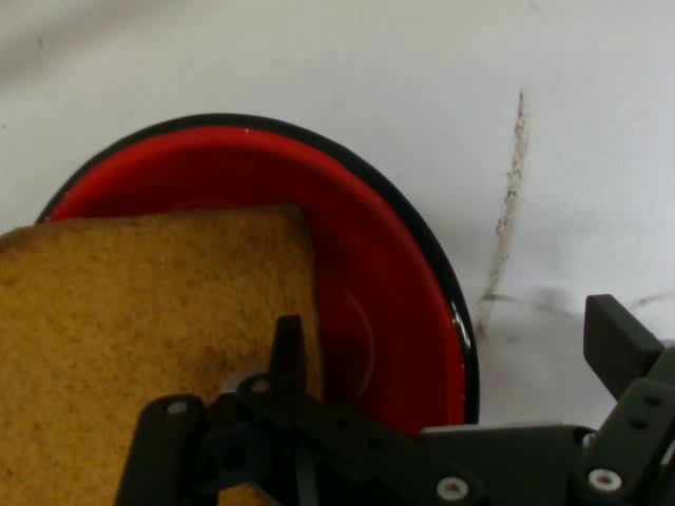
Input: The red plate at (401, 316) — depth? A rough figure will do. Tell me briefly.
Output: I'd say 9 inches.
Input: The bread at (136, 327) — depth? A rough figure will do. Tell me briefly.
Output: I'd say 8 inches.
Input: The point at (23, 136) — depth? A rough figure will do. Tell me briefly.
Output: I'd say 11 inches.
Input: The point at (528, 138) — depth? A rough figure will do. Tell me briefly.
Output: I'd say 9 inches.
Input: The point at (157, 318) — depth? A rough figure will do. Tell me briefly.
Output: I'd say 8 inches.
Input: The point at (485, 167) — depth? A rough figure will do. Tell me briefly.
Output: I'd say 10 inches.
Input: Along the viewing direction, how far away is the point at (650, 79)? A rough figure will do. Tell me briefly.
Output: Somewhere near 9 inches.
